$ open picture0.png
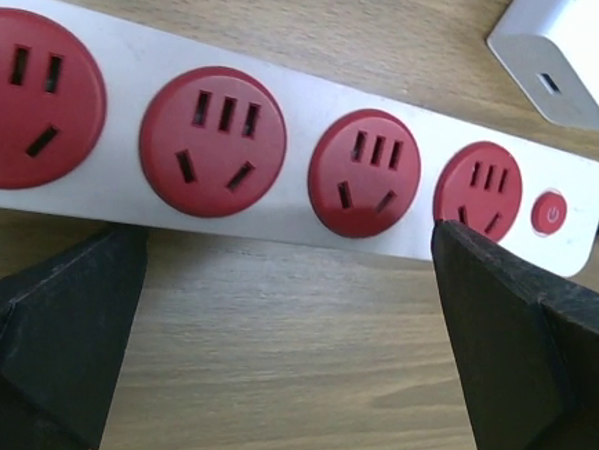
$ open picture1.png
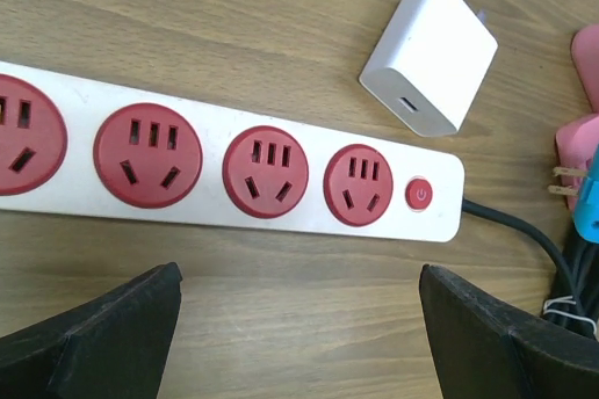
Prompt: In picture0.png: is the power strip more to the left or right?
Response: Right

